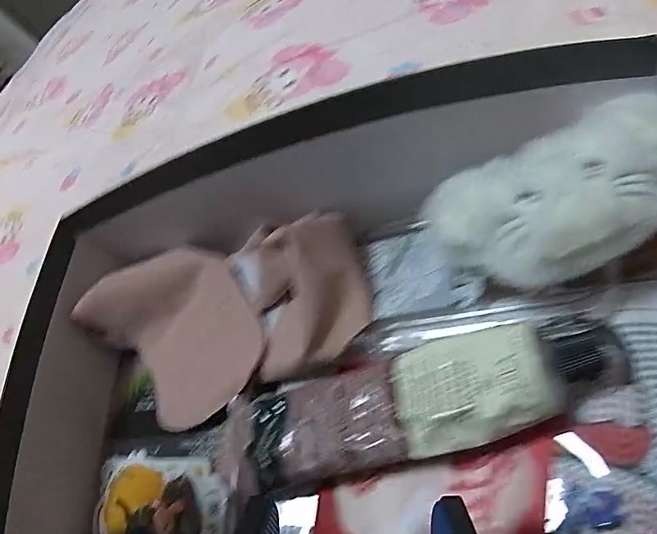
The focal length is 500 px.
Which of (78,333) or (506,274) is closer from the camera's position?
(506,274)

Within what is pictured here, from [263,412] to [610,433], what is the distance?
0.406 feet

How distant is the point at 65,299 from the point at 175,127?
0.229m

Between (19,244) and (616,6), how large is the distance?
561 millimetres

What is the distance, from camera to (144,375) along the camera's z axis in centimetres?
24.0

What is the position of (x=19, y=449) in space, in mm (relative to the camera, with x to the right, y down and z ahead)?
(-146, 76, 192)

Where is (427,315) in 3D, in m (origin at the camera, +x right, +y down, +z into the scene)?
(0.036, 0.017, 0.180)

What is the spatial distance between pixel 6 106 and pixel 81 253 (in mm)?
907

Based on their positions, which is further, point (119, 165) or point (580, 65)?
point (119, 165)

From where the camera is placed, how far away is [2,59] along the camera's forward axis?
80.16 inches

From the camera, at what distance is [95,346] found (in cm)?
24.8

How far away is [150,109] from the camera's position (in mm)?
471

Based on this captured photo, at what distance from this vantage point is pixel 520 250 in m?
0.145

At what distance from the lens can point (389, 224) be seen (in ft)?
0.728

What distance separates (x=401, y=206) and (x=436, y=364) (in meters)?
0.085

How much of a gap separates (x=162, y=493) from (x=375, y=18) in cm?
36.4

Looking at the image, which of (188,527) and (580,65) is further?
(188,527)

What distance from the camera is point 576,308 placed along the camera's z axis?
15.3cm

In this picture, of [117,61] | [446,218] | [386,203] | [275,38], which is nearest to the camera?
[446,218]

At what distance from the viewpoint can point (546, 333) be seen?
0.509 ft

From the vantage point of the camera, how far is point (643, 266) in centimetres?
15.3

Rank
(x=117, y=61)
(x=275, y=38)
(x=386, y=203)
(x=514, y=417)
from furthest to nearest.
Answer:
1. (x=117, y=61)
2. (x=275, y=38)
3. (x=386, y=203)
4. (x=514, y=417)

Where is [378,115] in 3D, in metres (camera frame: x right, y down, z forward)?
(0.018, -0.056, 0.180)
